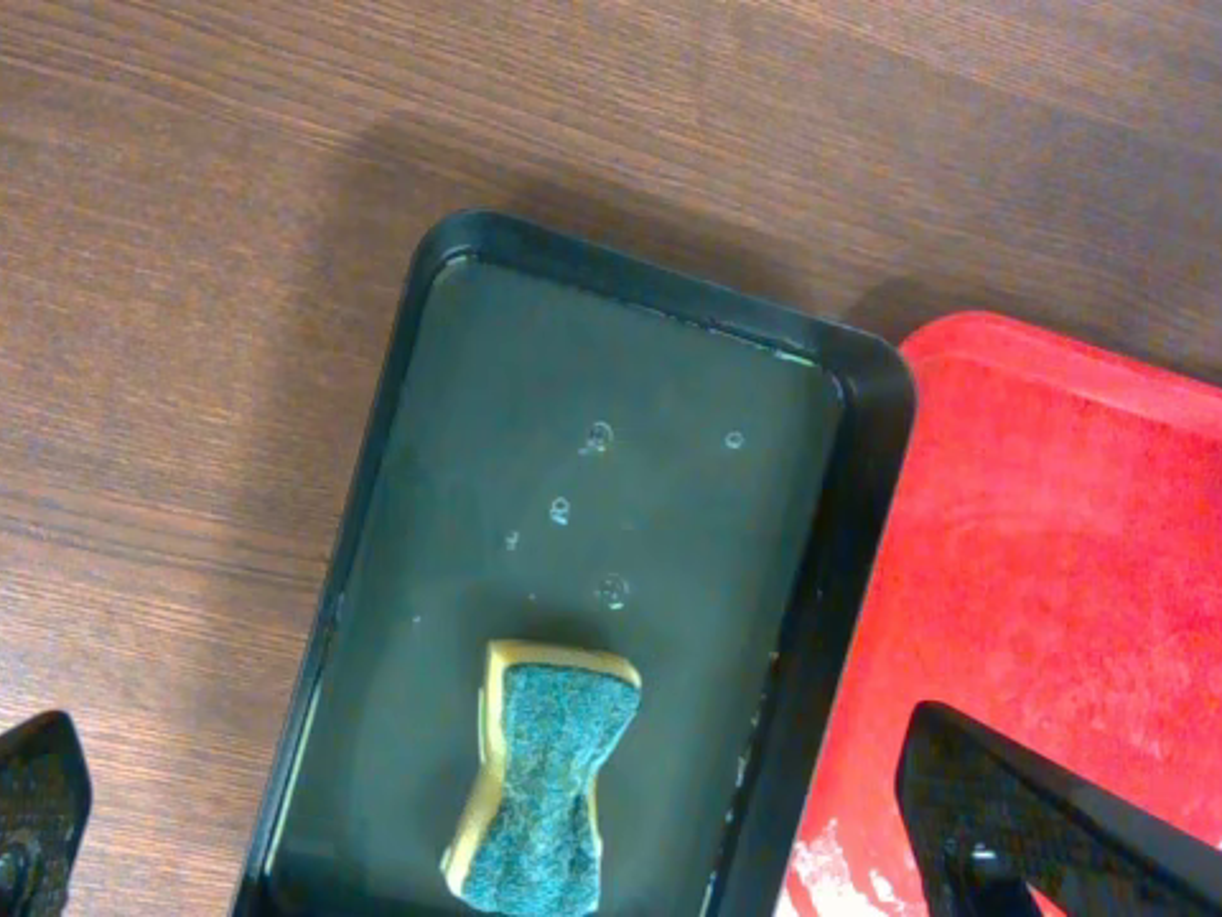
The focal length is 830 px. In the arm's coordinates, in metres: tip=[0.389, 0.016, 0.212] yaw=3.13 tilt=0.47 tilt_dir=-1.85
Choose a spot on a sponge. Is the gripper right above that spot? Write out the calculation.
Sponge: at (523, 857)
Where the gripper would land: (418, 549)
Offset right in the picture ~ 0.037 m
Offset up in the picture ~ -0.109 m
Picture right, in the arm's axes = (cos(yaw), sin(yaw)) = (cos(3.13), sin(3.13)) = (-1.000, 0.012)
Picture up, in the arm's axes = (-sin(yaw), cos(yaw)) = (-0.012, -1.000)
Move = offset right * picture right + offset up * picture up = 0.037 * (-1.000, 0.012) + (-0.109) * (-0.012, -1.000) = (-0.036, 0.109) m
New position = tip + move = (0.389, 0.016) + (-0.036, 0.109) = (0.353, 0.125) m
Length of the move = sqrt((-0.036)**2 + 0.109**2) = 0.115 m
Lined up (within 0.02 m)? 0.115 >= 0.02, so no
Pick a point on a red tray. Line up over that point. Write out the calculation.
Red tray: at (1088, 607)
Where the gripper would land: (418, 549)
Offset right in the picture ~ 0.288 m
Offset up in the picture ~ -0.027 m
Picture right, in the arm's axes = (cos(yaw), sin(yaw)) = (cos(3.13), sin(3.13)) = (-1.000, 0.012)
Picture up, in the arm's axes = (-sin(yaw), cos(yaw)) = (-0.012, -1.000)
Move = offset right * picture right + offset up * picture up = 0.288 * (-1.000, 0.012) + (-0.027) * (-0.012, -1.000) = (-0.288, 0.030) m
New position = tip + move = (0.389, 0.016) + (-0.288, 0.030) = (0.101, 0.046) m
Length of the move = sqrt((-0.288)**2 + 0.030**2) = 0.290 m
Lined up before moving (within 0.02 m)? 0.290 >= 0.02, so no
